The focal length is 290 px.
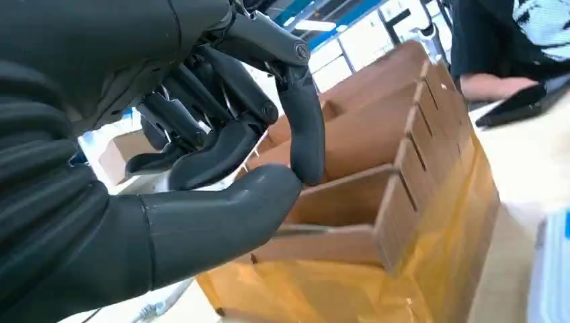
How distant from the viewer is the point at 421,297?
11.7 centimetres

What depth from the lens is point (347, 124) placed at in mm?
219

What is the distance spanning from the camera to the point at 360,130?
0.703 feet

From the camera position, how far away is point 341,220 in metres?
0.169

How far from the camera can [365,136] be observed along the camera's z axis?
0.214 m

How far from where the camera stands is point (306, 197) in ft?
0.576

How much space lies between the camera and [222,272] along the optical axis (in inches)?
8.97

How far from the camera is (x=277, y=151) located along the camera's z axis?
0.923 ft

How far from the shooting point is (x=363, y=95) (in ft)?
0.825
